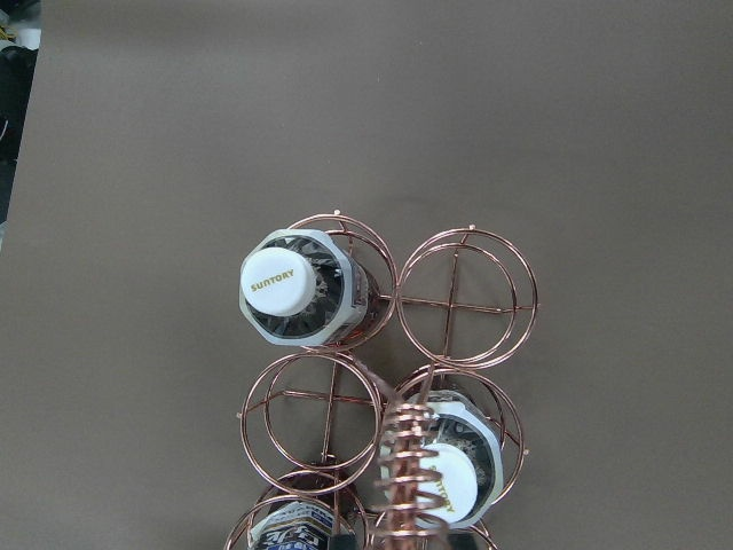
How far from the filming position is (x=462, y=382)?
16.93 inches

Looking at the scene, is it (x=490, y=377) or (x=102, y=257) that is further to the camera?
(x=102, y=257)

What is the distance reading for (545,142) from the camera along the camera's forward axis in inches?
17.49

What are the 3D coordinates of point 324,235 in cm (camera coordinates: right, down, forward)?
(-2.2, -2.2, 27.8)

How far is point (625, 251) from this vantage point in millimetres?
431

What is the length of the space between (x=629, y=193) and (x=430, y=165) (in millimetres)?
164

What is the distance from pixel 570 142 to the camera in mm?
443

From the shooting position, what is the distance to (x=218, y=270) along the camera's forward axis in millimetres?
455

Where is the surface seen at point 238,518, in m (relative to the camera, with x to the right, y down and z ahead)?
(-0.105, 0.196, 0.435)

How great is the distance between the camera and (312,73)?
0.465 meters

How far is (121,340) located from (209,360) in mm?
79

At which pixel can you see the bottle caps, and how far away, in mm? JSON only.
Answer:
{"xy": [281, 283], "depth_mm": 236}

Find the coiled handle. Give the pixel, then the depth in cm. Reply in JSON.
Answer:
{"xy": [407, 471], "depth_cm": 22.5}

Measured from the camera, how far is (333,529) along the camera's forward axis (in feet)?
1.027

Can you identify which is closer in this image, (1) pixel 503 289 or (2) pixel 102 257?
(1) pixel 503 289

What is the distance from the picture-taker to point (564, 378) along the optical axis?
425 millimetres

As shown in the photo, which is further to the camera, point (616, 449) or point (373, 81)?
point (373, 81)

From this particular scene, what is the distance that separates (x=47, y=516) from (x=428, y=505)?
39.0 cm

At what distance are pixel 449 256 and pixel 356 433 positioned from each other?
16.4 centimetres

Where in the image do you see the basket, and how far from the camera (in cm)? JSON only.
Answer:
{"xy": [464, 297], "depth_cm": 43.8}
